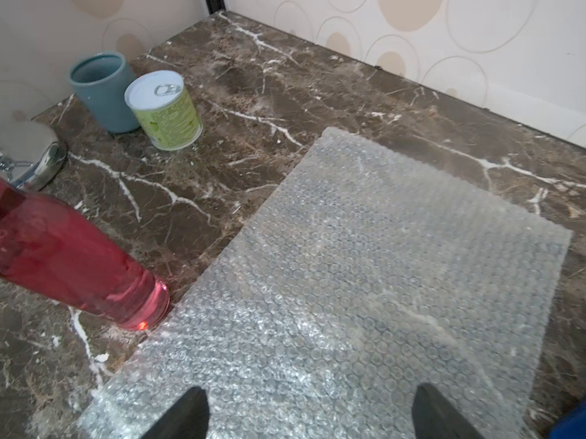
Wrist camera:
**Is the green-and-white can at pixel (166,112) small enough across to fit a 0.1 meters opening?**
yes

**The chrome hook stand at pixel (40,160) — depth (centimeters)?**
It's about 36.3 centimeters away.

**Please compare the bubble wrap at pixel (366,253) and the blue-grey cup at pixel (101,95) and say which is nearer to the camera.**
The bubble wrap sits closer.

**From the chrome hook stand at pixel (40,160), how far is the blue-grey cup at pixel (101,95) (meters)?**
It comes to 0.114 meters.

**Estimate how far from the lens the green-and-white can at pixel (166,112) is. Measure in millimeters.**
That's 344 millimeters.

